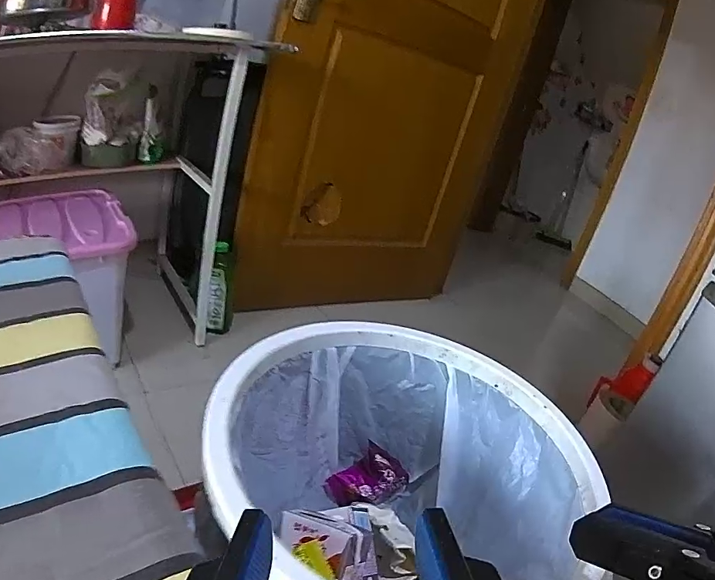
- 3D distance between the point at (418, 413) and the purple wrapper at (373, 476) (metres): 0.063
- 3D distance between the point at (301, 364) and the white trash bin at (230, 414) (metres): 0.091
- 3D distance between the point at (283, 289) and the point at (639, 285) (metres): 1.866
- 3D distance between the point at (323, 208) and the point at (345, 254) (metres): 0.179
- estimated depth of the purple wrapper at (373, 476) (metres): 0.360
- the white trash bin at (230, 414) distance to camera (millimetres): 231
